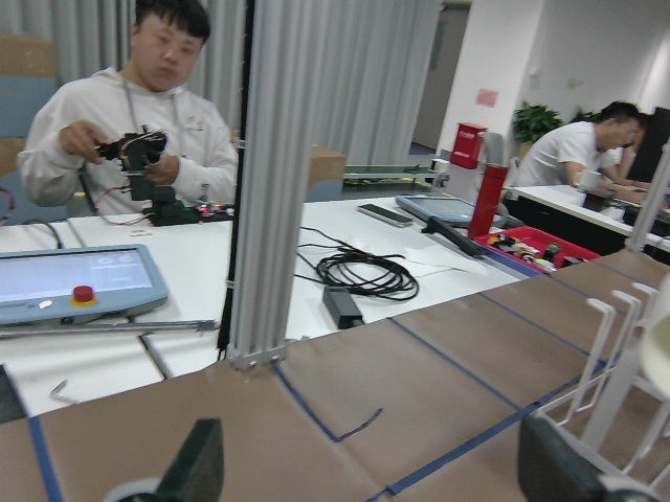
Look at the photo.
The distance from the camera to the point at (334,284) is 89.1 centimetres.
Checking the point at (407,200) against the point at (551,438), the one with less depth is the point at (551,438).
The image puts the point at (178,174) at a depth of 108.0 centimetres.
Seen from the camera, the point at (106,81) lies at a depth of 105.6 centimetres.
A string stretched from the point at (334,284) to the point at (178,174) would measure 46.1 centimetres.
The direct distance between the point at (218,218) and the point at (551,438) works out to 98.4 centimetres.
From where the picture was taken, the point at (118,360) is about 60.5 centimetres away.
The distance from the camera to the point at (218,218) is 105.1 centimetres.
